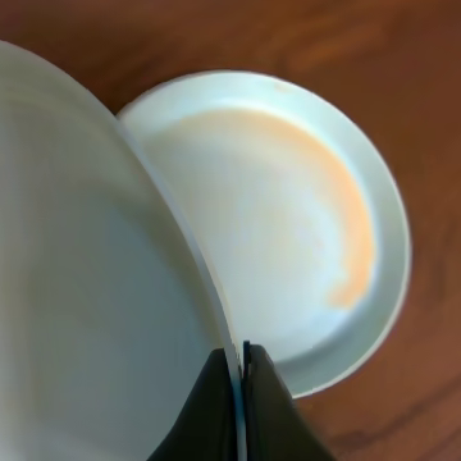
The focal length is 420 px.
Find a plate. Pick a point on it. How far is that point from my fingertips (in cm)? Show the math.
Where the fingertips would meet: at (225, 381), depth ≈ 9.5 cm
Plate: at (269, 164), depth ≈ 25.9 cm
Ahead = object depth − fingertip depth = 25.9 − 9.5 = 16.4 cm
Right of the fingertips ≈ 2.7 cm
Down from the fingertips ≈ -7.5 cm
Straight-line distance = √(ahead² + right² + down²) = √(16.4² + 2.7² + (-7.5)²) = 18.2 cm
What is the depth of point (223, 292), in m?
0.23
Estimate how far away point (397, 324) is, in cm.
25.3
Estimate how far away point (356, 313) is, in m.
0.24
